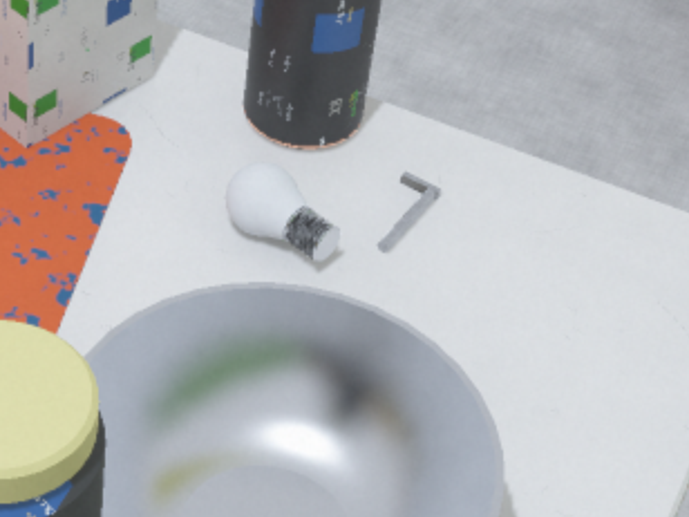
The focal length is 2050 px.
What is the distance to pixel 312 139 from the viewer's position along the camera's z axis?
0.885 m

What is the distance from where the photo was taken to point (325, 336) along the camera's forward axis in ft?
2.510

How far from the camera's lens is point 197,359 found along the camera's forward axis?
76.1cm

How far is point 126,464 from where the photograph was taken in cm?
73.9

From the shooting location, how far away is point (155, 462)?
0.749 meters

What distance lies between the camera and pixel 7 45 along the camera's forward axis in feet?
2.759
